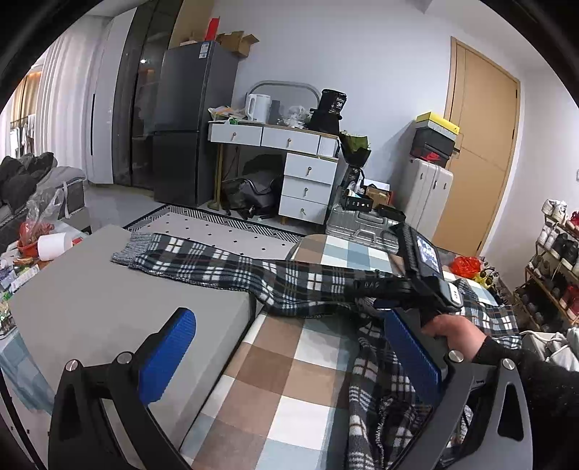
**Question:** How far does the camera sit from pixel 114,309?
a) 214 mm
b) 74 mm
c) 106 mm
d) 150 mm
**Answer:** a)

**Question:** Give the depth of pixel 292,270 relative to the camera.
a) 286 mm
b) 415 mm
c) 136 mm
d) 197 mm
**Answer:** b)

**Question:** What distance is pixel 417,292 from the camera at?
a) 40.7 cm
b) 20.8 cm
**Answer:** b)

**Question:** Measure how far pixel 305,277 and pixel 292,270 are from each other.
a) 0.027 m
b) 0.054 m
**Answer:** a)

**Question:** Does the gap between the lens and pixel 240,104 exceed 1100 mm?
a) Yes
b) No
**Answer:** a)

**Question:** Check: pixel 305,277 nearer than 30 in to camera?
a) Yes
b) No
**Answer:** a)

